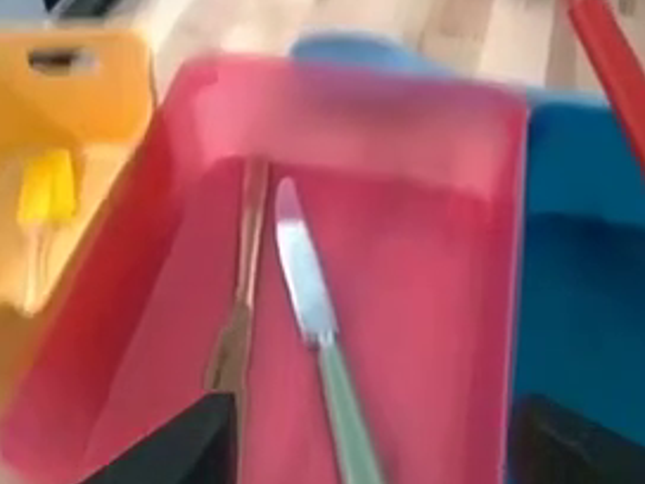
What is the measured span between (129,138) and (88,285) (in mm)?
131

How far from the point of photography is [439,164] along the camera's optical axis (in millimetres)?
445

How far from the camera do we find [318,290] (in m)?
0.395

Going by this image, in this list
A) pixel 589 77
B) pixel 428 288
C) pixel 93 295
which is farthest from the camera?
pixel 589 77

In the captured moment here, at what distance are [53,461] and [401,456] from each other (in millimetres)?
151

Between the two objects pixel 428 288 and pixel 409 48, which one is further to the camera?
pixel 409 48

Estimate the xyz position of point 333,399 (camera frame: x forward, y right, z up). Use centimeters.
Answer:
(35.4, 0.5, -7.4)

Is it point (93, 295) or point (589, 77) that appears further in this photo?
point (589, 77)

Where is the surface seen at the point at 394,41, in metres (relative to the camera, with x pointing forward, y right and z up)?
(0.546, 0.050, 0.139)

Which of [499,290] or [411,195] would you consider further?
[411,195]

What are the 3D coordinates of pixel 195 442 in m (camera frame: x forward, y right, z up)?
(0.086, -0.014, -0.023)

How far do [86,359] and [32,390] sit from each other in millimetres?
40

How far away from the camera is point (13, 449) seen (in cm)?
28.0

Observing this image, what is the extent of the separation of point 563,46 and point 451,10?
85mm

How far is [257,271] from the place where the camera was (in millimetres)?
411

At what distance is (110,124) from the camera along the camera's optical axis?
43.9 centimetres

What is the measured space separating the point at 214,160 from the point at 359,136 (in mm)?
86

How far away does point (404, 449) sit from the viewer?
13.57 inches

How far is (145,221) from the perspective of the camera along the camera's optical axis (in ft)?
1.275

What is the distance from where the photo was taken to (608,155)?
408 millimetres

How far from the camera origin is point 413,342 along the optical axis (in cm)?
38.3

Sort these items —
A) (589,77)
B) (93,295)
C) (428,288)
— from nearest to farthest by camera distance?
(93,295) < (428,288) < (589,77)

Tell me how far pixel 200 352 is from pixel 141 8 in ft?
1.021
